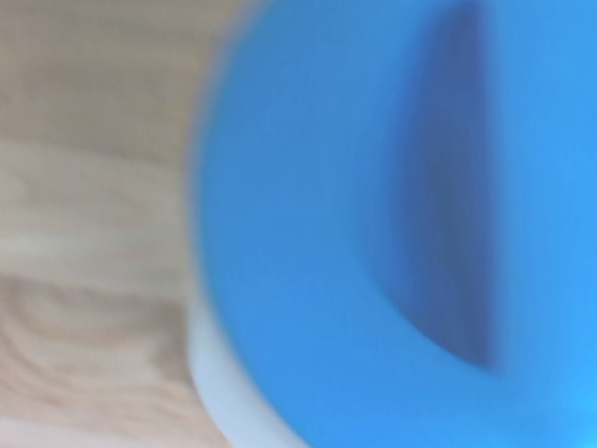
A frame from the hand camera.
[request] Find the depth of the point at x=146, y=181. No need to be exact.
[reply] It's 46 cm away.
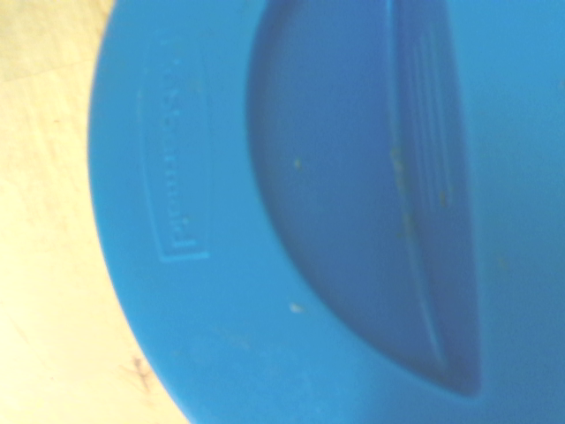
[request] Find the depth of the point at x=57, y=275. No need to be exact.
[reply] It's 38 cm away.
